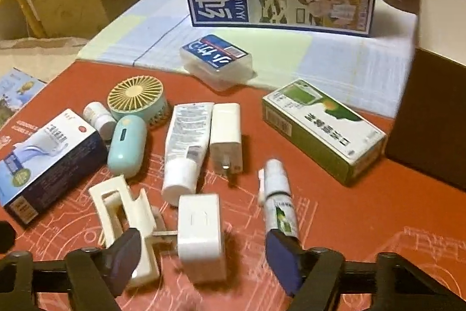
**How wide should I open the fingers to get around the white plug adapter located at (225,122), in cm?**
2.6 centimetres

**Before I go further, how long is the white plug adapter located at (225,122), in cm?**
6.5 centimetres

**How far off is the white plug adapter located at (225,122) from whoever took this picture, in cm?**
27.3 centimetres

